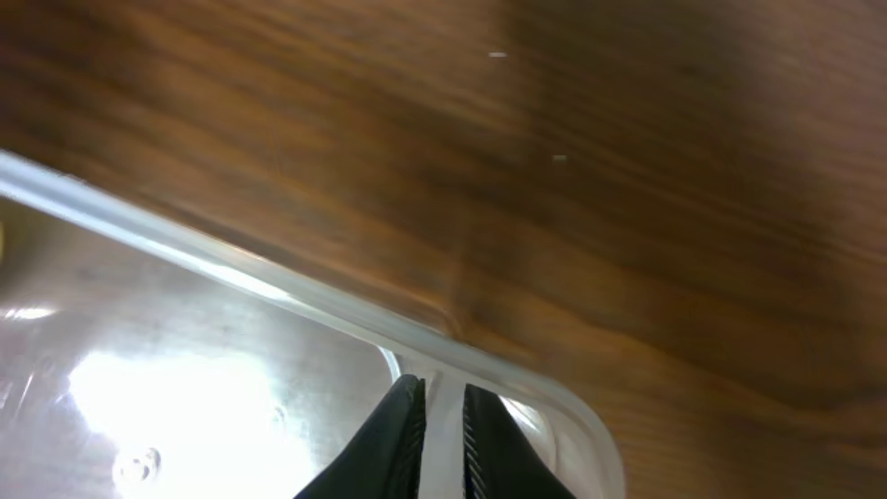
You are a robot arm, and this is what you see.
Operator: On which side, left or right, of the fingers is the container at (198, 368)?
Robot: Left.
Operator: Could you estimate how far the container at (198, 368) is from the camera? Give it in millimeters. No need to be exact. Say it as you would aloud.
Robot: One hundred fifty-seven millimetres.
